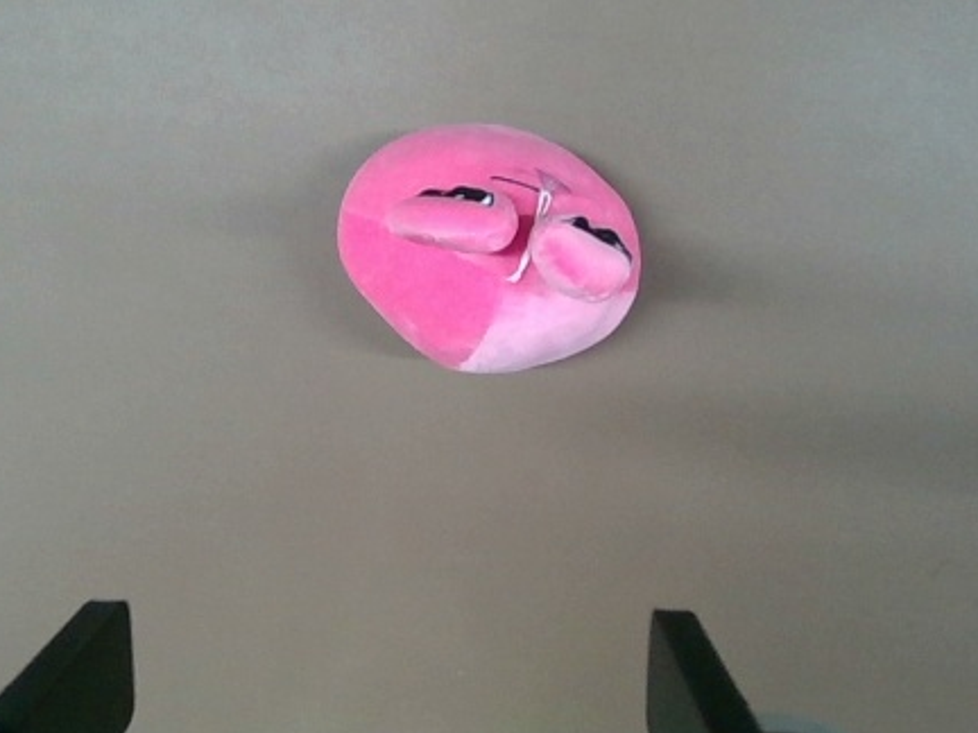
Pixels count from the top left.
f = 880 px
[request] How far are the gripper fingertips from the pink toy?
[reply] 324 millimeters
